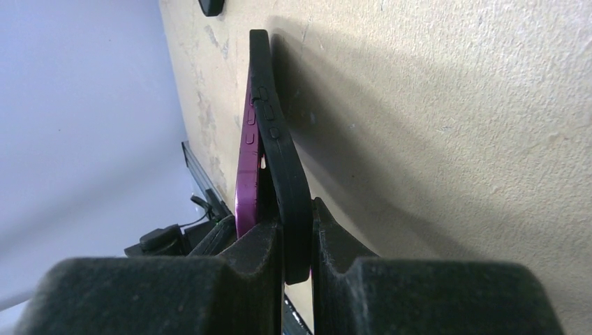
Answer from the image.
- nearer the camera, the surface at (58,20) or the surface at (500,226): the surface at (500,226)
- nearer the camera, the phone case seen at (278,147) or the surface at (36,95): the phone case seen at (278,147)
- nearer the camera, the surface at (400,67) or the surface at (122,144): the surface at (400,67)
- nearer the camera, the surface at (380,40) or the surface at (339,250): the surface at (339,250)
